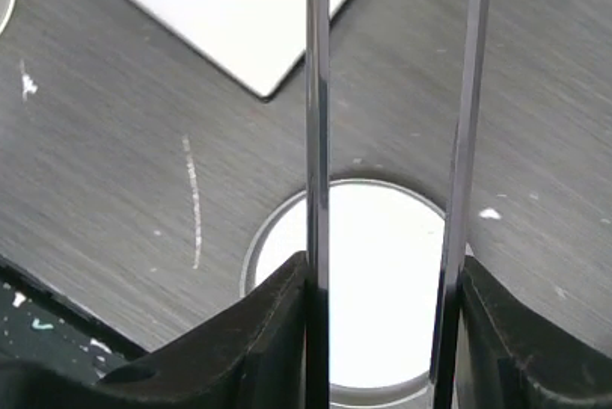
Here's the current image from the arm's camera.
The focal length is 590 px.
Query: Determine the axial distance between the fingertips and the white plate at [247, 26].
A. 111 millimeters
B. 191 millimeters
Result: B.
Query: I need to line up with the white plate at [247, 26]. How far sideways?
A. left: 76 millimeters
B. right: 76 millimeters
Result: A.
